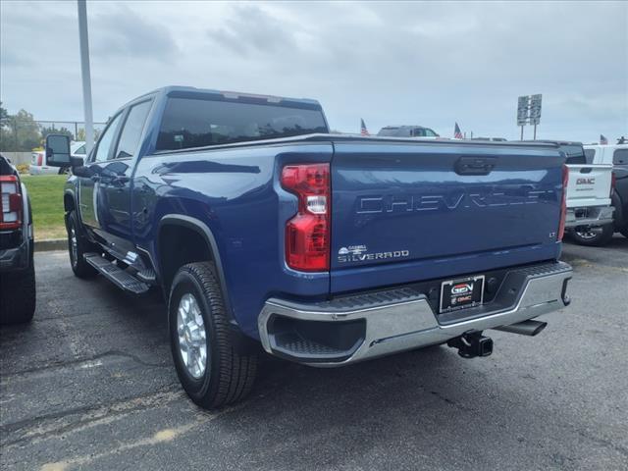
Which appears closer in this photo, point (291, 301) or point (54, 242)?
point (291, 301)

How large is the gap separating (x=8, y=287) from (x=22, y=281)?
121 mm

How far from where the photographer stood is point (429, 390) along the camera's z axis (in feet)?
11.4

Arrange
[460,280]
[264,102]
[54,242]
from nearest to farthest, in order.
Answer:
[460,280], [264,102], [54,242]

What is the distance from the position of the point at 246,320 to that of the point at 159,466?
2.78ft

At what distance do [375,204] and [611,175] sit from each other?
7601 mm

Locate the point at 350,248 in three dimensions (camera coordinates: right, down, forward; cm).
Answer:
(17, 6, 246)

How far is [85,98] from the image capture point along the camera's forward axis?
33.3ft

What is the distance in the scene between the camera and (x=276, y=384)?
11.7 feet

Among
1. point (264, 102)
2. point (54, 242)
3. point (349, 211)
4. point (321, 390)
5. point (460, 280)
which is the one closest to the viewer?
point (349, 211)

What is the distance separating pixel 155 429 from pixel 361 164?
6.22 feet

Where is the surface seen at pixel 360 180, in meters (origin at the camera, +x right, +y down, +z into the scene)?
(0.22, -0.26, 2.46)

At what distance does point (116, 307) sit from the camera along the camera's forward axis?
5.38 metres

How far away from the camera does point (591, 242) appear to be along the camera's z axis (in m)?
9.45

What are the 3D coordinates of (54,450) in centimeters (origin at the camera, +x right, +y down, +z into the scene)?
(-136, 113, 277)

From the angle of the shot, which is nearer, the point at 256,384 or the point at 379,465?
the point at 379,465

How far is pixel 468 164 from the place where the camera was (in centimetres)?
282

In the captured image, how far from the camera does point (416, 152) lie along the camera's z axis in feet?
8.61

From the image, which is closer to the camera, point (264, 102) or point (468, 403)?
point (468, 403)

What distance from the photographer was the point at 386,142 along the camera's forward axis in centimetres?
256

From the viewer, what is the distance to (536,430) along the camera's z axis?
2980 mm

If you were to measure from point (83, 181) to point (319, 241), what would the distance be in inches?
165

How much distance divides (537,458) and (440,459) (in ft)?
1.64
